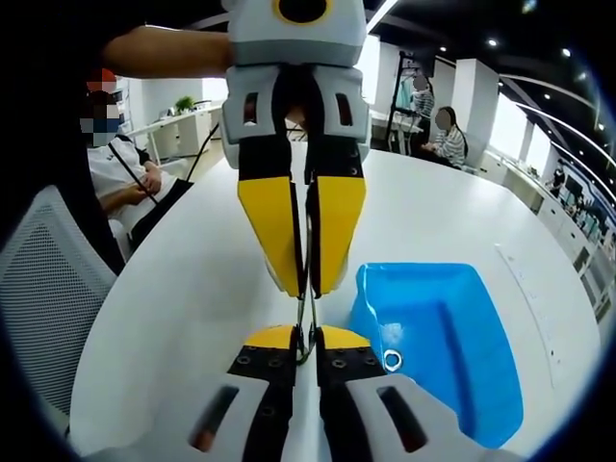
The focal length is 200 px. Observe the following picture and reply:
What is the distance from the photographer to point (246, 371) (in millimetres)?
61

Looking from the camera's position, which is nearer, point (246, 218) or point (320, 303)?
point (320, 303)

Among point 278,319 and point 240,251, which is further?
point 240,251

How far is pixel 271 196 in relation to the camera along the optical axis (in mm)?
75

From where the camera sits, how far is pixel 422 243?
249 mm

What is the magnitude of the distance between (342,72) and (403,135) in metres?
2.20

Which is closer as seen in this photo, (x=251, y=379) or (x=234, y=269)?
(x=251, y=379)

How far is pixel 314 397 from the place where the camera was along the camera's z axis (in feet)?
0.36

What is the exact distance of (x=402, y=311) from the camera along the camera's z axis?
165 millimetres

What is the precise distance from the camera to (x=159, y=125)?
5.968 feet

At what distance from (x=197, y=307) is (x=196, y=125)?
3.28m

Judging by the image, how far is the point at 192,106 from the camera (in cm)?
257.8

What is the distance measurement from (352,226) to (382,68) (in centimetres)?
433.8

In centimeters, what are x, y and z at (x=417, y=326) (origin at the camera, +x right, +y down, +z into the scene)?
(9.8, 8.3, 15.3)

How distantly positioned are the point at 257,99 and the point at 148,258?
0.23 metres

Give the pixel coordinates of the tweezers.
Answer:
(306, 311)

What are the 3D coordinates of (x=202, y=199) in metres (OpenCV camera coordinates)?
(-0.176, -0.059, 0.301)

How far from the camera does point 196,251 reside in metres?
0.21
